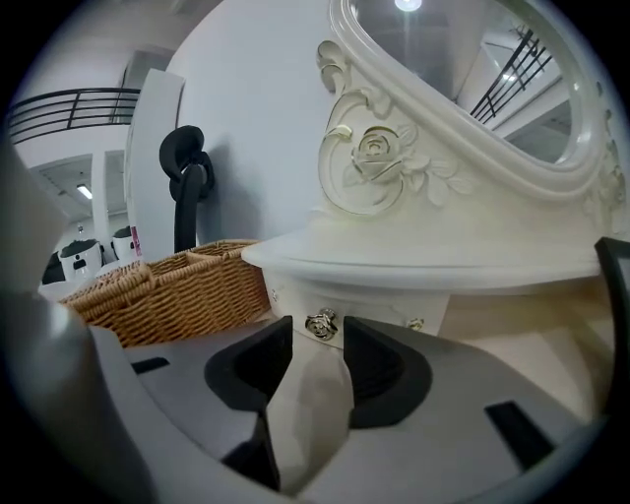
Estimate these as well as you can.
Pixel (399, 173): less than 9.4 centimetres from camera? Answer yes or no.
no
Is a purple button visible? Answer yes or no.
no
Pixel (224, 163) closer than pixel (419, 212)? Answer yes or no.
no
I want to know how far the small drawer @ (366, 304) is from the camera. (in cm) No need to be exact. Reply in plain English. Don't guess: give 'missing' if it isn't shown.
The range from the camera to the small drawer @ (366, 304) is 12 centimetres.
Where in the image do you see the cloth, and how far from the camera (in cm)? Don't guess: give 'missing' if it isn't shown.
missing
